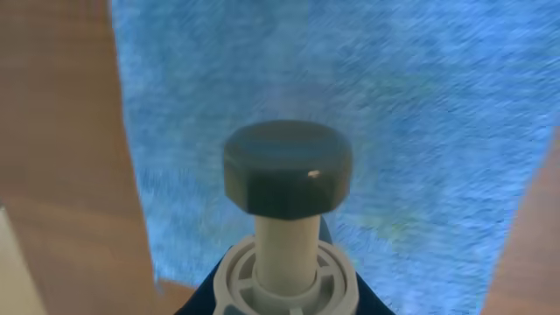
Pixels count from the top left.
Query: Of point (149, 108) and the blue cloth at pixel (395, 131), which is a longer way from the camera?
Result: Point (149, 108).
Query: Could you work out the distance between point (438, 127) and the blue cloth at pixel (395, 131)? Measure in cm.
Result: 2.6 cm.
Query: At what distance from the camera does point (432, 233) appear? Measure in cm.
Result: 20.8 cm.
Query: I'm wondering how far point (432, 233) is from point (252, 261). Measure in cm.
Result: 17.7 cm.
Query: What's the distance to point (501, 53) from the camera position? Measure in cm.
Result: 15.9 cm.
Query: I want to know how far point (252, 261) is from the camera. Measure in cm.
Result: 8.4 cm.
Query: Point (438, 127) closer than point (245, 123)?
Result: Yes.
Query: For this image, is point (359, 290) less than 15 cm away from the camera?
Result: Yes.
